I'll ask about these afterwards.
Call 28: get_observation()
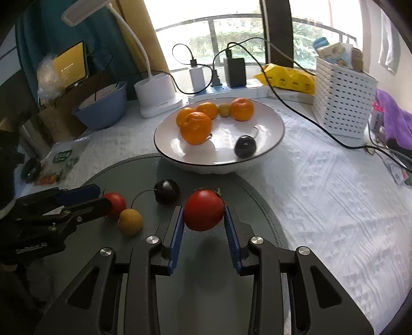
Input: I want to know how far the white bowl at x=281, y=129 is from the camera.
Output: 7.0 inches.
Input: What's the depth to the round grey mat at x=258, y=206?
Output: 5.7 inches.
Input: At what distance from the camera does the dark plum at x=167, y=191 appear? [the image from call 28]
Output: 5.9 inches.
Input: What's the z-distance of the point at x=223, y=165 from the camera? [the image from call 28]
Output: 5.7 inches.
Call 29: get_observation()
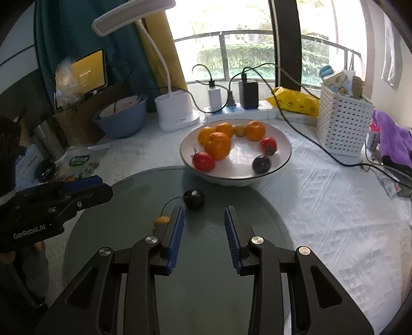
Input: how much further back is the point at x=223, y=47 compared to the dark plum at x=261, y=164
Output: 37.3 inches.
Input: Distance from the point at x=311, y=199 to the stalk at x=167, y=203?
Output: 7.8 inches.
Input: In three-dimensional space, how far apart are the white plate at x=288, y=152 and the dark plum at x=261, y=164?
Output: 2.0 inches.
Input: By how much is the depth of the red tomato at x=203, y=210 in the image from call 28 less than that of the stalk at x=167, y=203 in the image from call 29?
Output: 3.9 inches.
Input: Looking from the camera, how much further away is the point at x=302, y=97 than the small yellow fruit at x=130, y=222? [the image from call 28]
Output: 5.2 inches.
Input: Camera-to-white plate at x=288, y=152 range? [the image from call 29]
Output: 8.1 inches.
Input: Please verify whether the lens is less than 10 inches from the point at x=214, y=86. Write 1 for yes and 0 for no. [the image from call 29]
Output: 0
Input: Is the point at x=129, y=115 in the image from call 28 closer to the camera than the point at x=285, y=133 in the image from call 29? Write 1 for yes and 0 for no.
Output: 0
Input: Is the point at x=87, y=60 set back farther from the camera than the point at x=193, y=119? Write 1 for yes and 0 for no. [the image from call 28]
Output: 1
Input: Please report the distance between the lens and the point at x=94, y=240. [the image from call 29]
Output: 6.7 inches.
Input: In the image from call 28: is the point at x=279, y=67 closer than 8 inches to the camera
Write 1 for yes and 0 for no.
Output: 0
